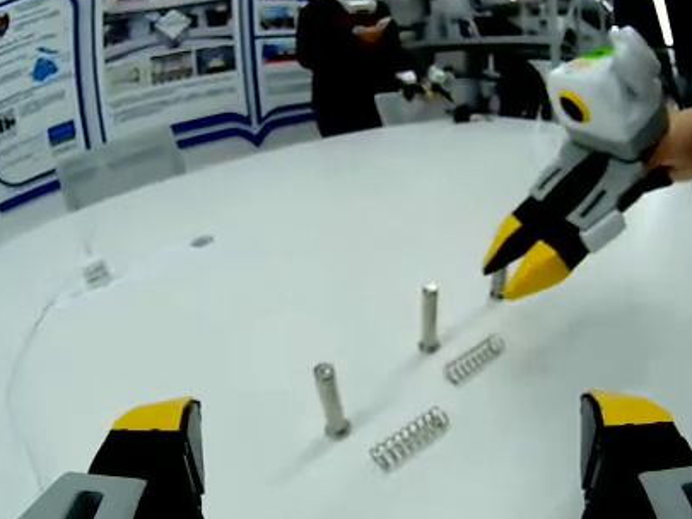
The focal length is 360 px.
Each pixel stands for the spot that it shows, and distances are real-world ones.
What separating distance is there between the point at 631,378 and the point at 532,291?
0.115 m

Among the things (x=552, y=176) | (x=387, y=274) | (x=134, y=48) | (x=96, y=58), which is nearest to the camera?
(x=552, y=176)

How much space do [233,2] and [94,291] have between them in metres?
2.156

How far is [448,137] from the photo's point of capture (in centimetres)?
110.7

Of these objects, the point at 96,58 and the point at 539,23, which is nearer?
the point at 96,58

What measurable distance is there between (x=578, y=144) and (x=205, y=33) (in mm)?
2248

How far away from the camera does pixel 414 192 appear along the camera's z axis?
0.621 metres

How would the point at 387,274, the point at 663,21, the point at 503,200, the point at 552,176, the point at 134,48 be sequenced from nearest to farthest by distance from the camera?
1. the point at 552,176
2. the point at 387,274
3. the point at 503,200
4. the point at 134,48
5. the point at 663,21

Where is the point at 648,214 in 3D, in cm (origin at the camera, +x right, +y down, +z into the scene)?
(50.1, -6.6, 44.6)

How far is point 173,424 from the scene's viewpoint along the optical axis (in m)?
0.087

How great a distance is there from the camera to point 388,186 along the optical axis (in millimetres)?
666

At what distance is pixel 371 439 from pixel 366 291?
0.175 meters

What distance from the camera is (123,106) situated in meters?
1.646

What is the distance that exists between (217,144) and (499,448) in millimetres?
2287

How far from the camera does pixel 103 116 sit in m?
1.590

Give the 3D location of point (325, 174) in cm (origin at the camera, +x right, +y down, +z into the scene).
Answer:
(-4.7, -18.6, 78.5)

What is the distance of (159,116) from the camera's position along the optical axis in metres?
1.809

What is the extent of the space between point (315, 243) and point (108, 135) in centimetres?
189.3

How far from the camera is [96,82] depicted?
1.484 metres

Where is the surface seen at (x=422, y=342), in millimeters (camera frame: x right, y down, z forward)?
(59, 66, 275)

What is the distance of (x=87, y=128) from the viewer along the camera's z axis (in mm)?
1557

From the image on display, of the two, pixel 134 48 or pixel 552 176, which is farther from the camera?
pixel 134 48

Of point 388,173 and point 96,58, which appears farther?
point 96,58
